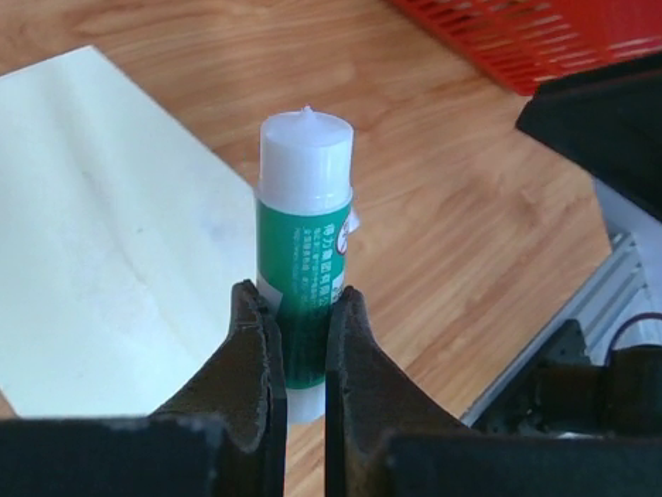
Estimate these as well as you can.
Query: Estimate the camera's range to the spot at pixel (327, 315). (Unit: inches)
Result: The distance from the camera to the spot at pixel (327, 315) is 5.0 inches.
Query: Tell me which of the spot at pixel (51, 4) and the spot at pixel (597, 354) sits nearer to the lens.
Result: Between the spot at pixel (51, 4) and the spot at pixel (597, 354), the one closer to the camera is the spot at pixel (51, 4).
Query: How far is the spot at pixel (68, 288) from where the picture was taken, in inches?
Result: Seen from the camera, the spot at pixel (68, 288) lies at a depth of 12.0 inches.
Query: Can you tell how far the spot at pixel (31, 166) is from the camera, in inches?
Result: The image puts the spot at pixel (31, 166) at a depth of 11.7 inches.
